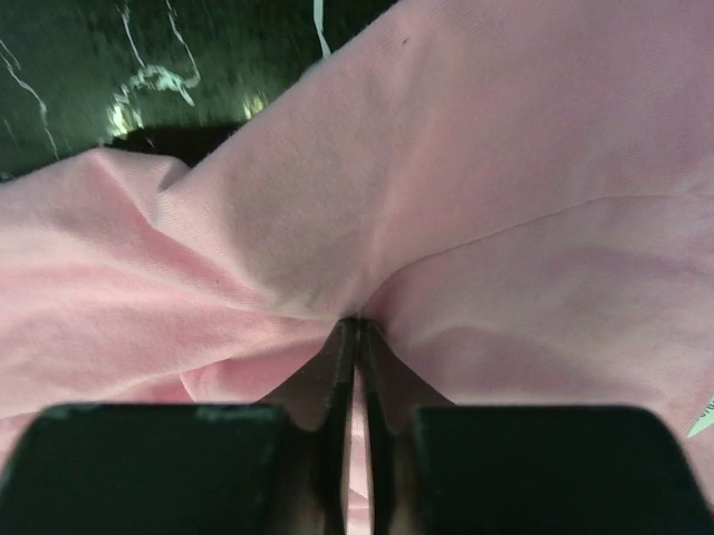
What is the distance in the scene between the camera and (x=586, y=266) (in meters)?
0.13

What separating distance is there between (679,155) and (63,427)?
13.8 cm

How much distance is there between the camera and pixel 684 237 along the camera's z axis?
4.80 inches

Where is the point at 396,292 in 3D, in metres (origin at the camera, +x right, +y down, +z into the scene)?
(0.011, 0.006, 0.137)

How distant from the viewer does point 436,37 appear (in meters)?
0.10

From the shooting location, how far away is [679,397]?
0.15m

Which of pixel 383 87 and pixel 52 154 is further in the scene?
pixel 52 154

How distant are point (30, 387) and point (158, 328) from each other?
2.24 inches

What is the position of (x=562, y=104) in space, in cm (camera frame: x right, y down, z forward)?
(5.0, -4.2, 10.8)

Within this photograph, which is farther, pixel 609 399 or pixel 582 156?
pixel 609 399

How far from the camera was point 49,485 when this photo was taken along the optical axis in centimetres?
3.1

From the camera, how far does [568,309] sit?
133 mm

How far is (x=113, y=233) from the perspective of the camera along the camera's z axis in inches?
4.92

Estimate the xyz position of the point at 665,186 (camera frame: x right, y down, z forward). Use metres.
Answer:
(0.082, -0.023, 0.116)

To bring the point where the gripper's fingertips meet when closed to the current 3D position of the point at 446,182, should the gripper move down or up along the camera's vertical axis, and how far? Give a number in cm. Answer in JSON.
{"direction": "up", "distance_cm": 4.4}

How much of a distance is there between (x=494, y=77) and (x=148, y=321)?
125 mm

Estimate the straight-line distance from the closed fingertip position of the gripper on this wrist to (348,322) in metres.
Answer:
0.01

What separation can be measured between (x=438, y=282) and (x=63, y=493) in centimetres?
11.3

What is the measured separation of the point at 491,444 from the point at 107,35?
5.28 inches

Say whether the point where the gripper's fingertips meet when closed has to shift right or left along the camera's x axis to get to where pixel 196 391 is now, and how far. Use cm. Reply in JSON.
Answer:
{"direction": "left", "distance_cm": 5.6}

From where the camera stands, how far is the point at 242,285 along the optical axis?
0.13 meters

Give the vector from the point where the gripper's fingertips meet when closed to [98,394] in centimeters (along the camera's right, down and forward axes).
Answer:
(-9.1, 2.4, 0.4)

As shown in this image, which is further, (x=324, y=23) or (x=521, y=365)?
(x=521, y=365)

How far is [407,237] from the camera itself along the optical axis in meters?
0.13

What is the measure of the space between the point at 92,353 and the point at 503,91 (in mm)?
151
